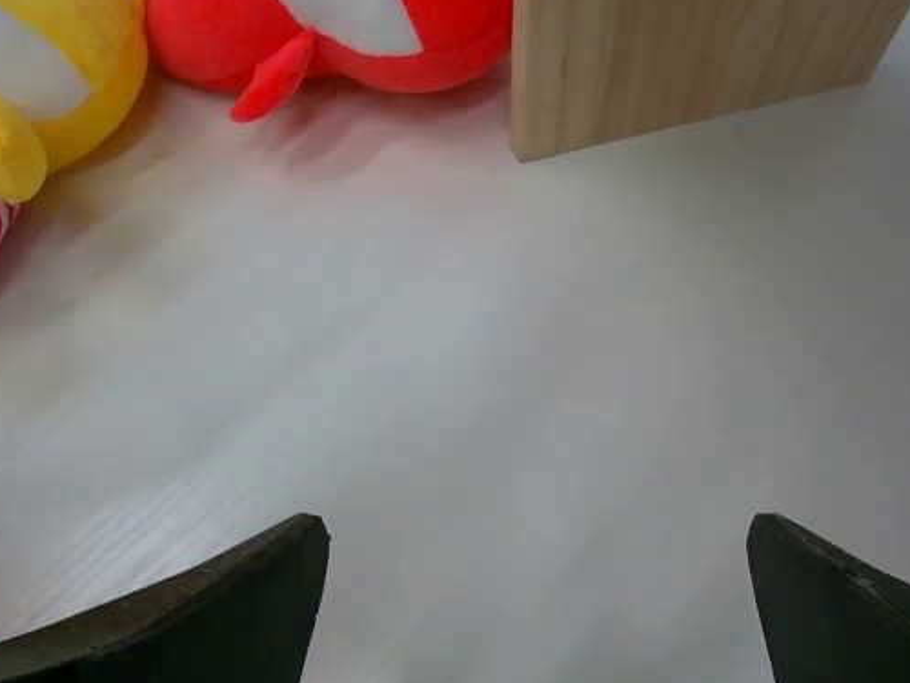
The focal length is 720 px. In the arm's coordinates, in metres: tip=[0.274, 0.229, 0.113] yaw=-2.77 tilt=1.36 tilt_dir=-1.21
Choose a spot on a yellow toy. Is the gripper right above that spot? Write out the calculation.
Yellow toy: at (59, 55)
Where the gripper would land: (515, 635)
Error right in the picture: about -0.172 m
Error up in the picture: about 0.185 m
Picture right, in the arm's axes = (cos(yaw), sin(yaw)) = (cos(-2.77), sin(-2.77)) = (-0.932, -0.363)
Picture up, in the arm's axes = (-sin(yaw), cos(yaw)) = (0.363, -0.932)
Move = error right * picture right + error up * picture up = -0.172 * (-0.932, -0.363) + 0.185 * (0.363, -0.932) = (0.227, -0.110) m
Target = tip + move = (0.274, 0.229) + (0.227, -0.110) = (0.501, 0.119) m
Length of the move = sqrt(0.227^2 + (-0.110)^2) = 0.252 m
Lined up (within 0.02 m)? 0.252 >= 0.02, so no
